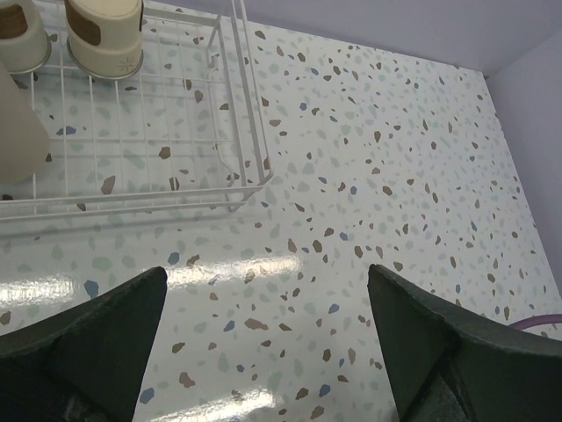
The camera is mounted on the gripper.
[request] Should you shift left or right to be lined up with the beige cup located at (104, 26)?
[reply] left
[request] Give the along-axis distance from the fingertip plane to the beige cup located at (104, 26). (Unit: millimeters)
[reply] 259
